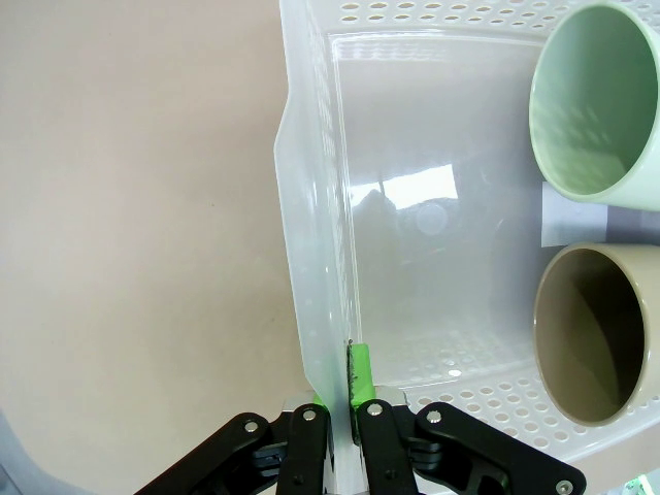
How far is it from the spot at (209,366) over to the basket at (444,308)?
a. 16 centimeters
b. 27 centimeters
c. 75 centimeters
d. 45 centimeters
a
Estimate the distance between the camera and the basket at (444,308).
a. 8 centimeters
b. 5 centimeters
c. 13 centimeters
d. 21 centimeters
d
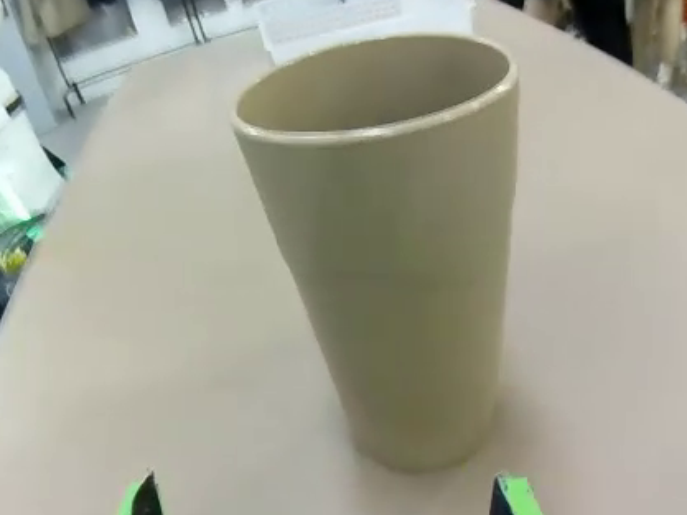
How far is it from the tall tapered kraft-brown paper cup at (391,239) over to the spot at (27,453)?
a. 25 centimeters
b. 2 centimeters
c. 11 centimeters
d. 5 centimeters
a
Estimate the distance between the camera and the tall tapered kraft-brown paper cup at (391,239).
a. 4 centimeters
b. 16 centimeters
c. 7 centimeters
b
